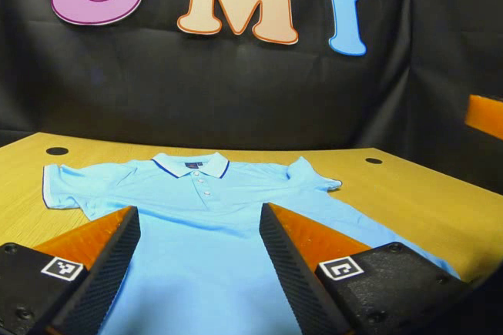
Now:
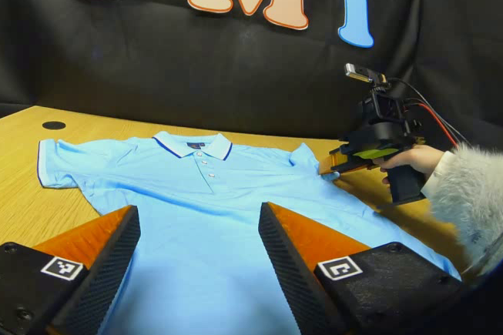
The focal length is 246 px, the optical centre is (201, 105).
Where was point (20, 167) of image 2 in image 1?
[26, 190]
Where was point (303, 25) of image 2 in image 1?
[293, 39]
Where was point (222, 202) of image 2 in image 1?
[217, 217]
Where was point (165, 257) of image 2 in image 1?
[161, 268]
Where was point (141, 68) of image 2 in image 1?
[137, 93]
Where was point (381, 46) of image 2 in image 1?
[374, 52]
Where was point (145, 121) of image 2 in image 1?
[144, 144]
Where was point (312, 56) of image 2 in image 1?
[304, 69]
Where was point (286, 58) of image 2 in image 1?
[279, 74]
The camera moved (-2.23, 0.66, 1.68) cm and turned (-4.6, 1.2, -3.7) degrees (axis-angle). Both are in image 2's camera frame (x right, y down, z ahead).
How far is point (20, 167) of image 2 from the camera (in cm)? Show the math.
Match in image 1: (26, 190)
Lens distortion: too large to triangulate
Estimated depth: about 28.4 cm
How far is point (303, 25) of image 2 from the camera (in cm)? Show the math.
Match in image 1: (293, 39)
Lens distortion: too large to triangulate
Estimated depth: about 59.1 cm
